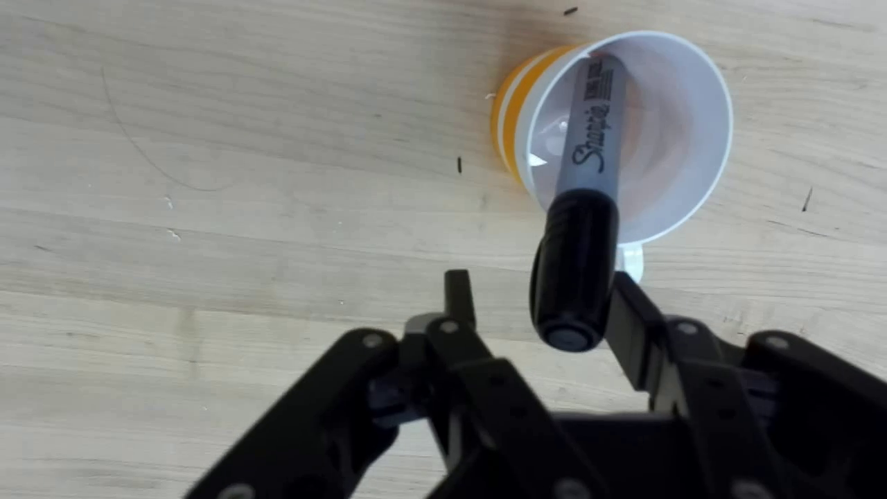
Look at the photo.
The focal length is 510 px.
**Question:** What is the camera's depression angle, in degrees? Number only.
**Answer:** 70

